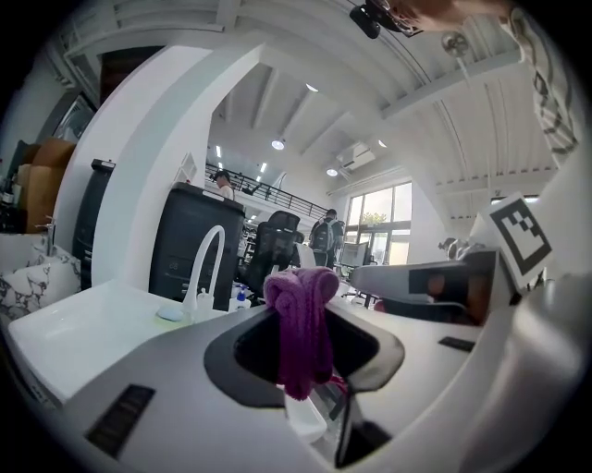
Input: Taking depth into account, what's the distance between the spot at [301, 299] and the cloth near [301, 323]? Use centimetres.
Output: 1.8 cm.
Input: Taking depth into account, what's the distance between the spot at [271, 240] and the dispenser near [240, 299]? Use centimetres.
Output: 81.3 cm.
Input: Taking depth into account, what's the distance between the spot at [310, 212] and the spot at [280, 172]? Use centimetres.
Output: 253.1 cm.
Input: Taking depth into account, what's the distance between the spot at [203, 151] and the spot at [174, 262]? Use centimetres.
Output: 305.1 cm.
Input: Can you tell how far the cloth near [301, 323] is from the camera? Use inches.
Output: 3.5 in.
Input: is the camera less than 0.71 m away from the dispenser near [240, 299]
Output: Yes.
